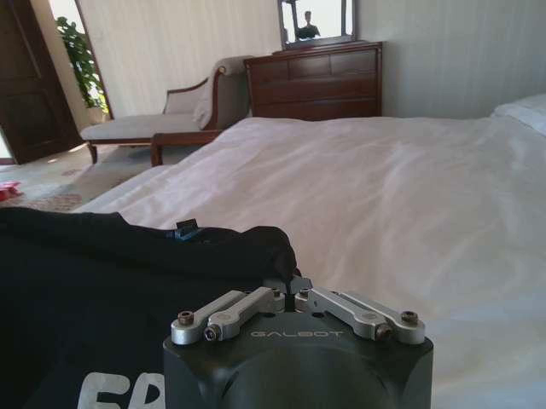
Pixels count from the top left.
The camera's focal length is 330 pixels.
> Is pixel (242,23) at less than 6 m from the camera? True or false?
true
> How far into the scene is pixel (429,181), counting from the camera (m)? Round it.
0.7 m
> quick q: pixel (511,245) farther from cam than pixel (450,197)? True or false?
false
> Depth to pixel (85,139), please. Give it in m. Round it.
3.6 m
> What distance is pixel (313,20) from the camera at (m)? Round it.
3.0 m
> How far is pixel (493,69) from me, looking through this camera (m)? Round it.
2.7 m
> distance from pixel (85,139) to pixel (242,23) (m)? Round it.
2.0 m
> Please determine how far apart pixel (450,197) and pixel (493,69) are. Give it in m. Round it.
2.8 m
